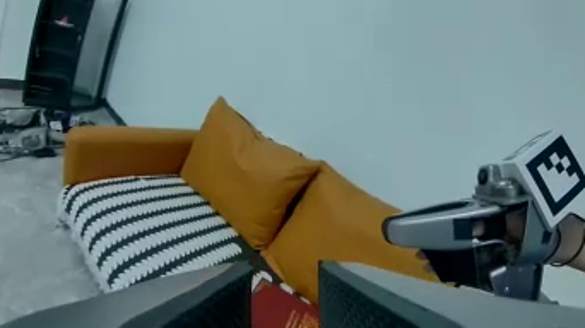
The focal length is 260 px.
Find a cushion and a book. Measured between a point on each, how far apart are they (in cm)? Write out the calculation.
Cushion: pixel (250, 176), depth ≈ 78.8 cm
Book: pixel (284, 323), depth ≈ 52.0 cm
Difference across the image ≈ 32.7 cm
Depth difference = 78.8 - 52.0 = 26.8 cm
Straight-line distance = √(difference across the image² + depth difference²) = √(32.7² + 26.8²) = 42.3 cm
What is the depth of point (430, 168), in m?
0.723
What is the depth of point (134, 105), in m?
1.738
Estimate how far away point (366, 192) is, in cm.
83.0
